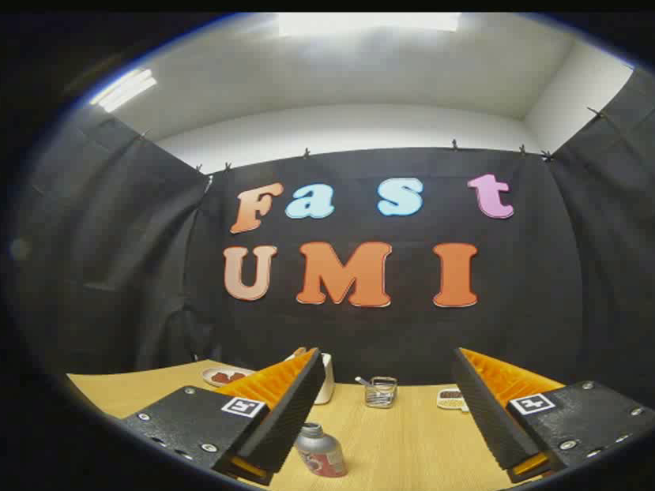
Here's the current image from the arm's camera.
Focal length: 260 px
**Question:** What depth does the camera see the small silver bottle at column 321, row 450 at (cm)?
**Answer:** ~26.7 centimeters

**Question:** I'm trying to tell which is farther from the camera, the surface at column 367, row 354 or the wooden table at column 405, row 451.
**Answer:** the surface at column 367, row 354

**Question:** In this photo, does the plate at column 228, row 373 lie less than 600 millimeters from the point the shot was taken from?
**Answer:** no

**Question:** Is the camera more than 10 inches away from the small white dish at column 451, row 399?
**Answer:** yes

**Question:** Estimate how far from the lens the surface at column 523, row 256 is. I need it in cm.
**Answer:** ~77.8 centimeters

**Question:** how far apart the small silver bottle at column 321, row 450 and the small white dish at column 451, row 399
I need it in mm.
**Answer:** ~520 millimeters

